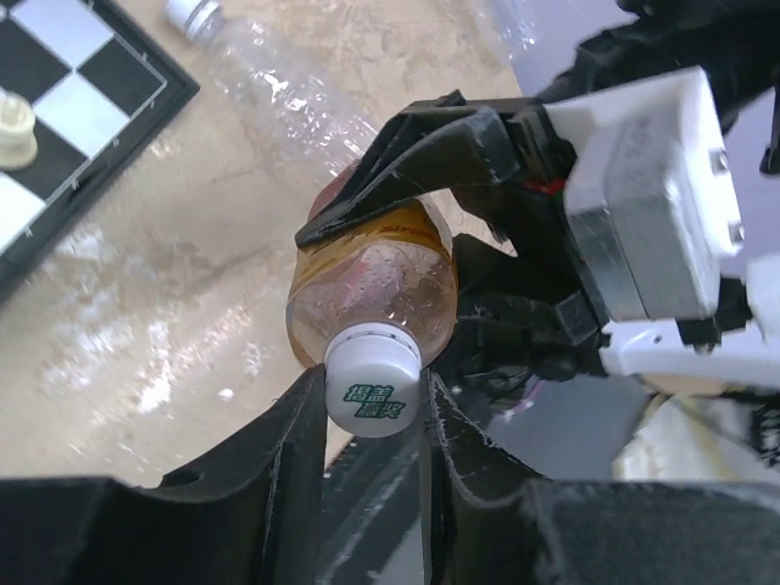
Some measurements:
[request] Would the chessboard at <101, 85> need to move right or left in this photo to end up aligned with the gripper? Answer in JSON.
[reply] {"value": "right"}
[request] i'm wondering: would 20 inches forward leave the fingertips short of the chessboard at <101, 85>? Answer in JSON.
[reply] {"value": false}
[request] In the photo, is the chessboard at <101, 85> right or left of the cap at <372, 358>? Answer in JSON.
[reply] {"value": "left"}
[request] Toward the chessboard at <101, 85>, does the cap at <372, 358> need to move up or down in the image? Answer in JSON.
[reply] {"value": "up"}
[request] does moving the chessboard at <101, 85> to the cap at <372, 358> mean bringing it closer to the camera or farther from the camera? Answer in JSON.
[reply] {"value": "closer"}
